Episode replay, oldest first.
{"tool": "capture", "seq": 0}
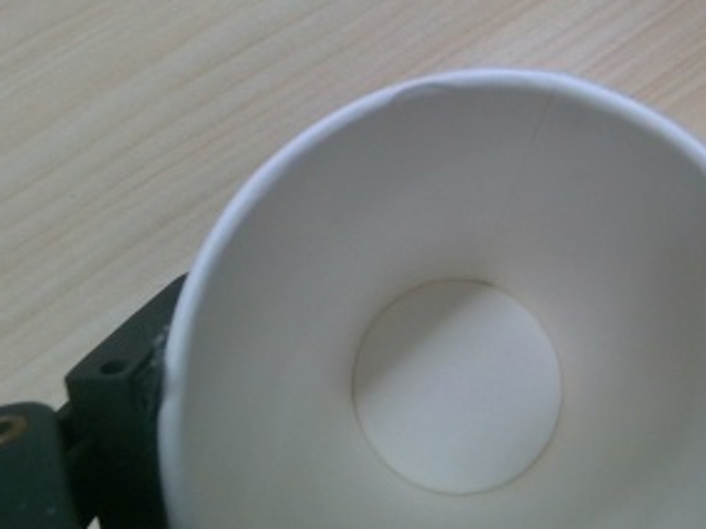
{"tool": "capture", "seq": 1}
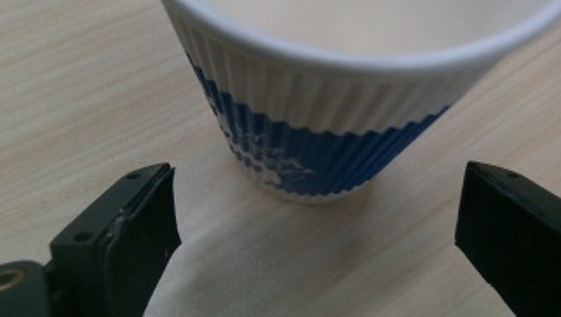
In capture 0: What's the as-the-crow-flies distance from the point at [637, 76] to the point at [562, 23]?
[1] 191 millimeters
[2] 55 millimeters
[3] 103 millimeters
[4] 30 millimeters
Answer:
4
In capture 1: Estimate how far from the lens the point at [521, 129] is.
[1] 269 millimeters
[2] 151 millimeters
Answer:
2
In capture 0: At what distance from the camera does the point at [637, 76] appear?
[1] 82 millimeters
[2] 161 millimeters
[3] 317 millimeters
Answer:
2
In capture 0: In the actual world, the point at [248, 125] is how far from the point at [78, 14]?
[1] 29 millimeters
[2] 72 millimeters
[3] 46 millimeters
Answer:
2
